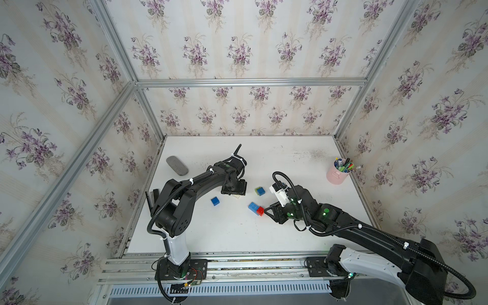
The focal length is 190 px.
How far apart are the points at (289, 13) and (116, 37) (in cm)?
73.3
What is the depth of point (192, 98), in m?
1.058
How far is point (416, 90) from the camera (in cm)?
73.0
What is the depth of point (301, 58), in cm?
90.8
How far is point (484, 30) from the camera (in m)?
0.532
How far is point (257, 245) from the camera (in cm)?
82.3
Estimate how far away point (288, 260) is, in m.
0.777
